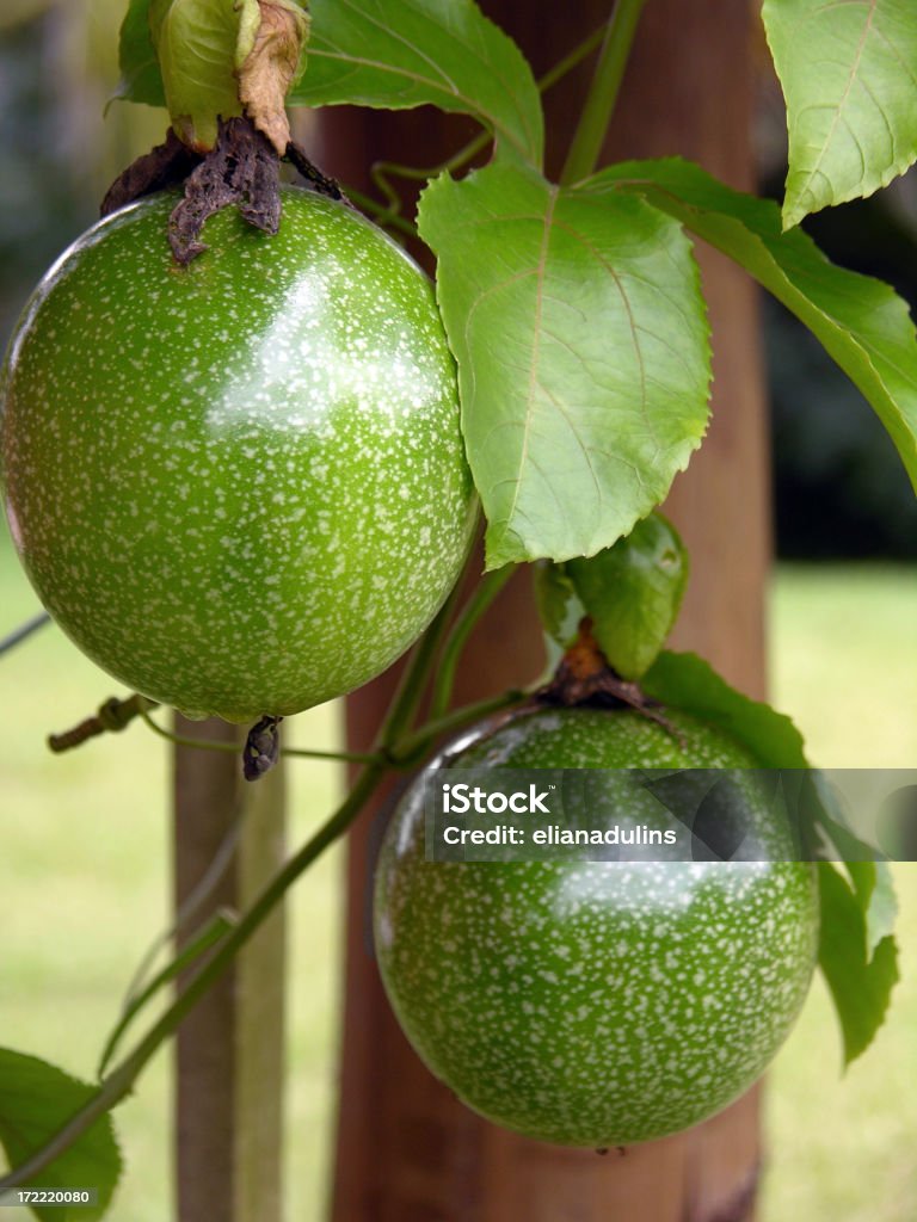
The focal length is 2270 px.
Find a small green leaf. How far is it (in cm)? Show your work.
Location: (568, 355)
Endpoints: (531, 171), (598, 549)
Span in pixels = sqrt((598 - 531)^2 + (549 - 171)^2) = 384 px
Physical span: about 5.2 cm
Depth = focal length * physical span / span in pixels = 2270 * 5.2 / 384 = 30.7 cm
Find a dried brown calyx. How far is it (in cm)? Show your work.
Location: (216, 183)
Endpoints: (104, 199), (326, 174)
Span in pixels = sqrt((326 - 104)^2 + (199 - 174)^2) = 223 px
Physical span: about 3.0 cm
Depth = focal length * physical span / span in pixels = 2270 * 3.0 / 223 = 30.5 cm
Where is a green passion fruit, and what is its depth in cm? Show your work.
Location: (595, 950)
Endpoints: (374, 917), (807, 982)
Span in pixels = sqrt((807 - 374)^2 + (982 - 917)^2) = 438 px
Physical span: about 6.8 cm
Depth = focal length * physical span / span in pixels = 2270 * 6.8 / 438 = 35.2 cm
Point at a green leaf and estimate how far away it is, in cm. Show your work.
Location: (838, 899)
Endpoints: (696, 656), (886, 1008)
Span in pixels = sqrt((886 - 696)^2 + (1008 - 656)^2) = 400 px
Physical span: about 6.8 cm
Depth = focal length * physical span / span in pixels = 2270 * 6.8 / 400 = 38.6 cm
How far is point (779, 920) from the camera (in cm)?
35.8
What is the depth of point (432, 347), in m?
0.304
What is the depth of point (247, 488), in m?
0.290
